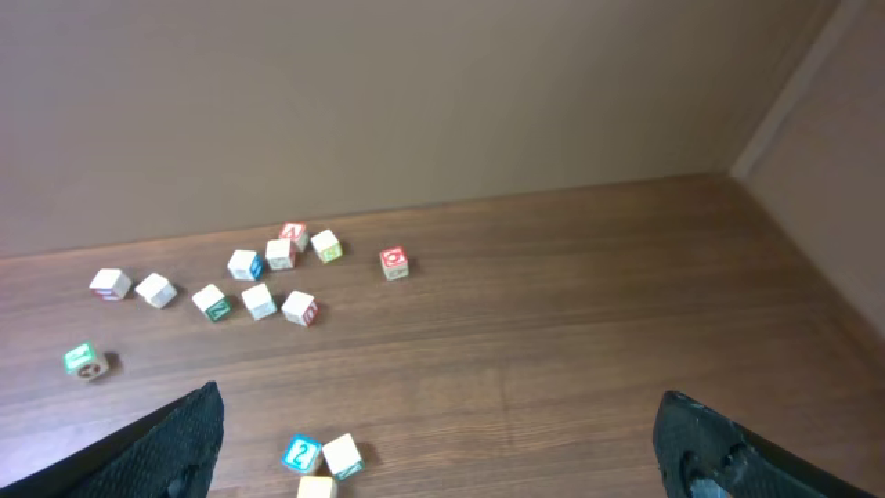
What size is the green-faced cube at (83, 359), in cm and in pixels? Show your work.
True size ≈ 4.2 cm
Edges: (77, 346), (93, 378)
Apparent size = √((93 - 77)² + (378 - 346)²) = 36 px
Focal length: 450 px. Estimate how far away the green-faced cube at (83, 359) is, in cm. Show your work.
Distance from the camera = focal length × true size / apparent size = 450 × 4.2 / 36 = 52.5 cm
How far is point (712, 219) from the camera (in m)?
0.694
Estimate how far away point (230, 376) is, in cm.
53.2
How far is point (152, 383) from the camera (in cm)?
52.6
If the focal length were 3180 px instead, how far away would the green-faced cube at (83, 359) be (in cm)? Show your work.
Distance from the camera = focal length × true size / apparent size = 3180 × 4.2 / 36 = 371.0 cm
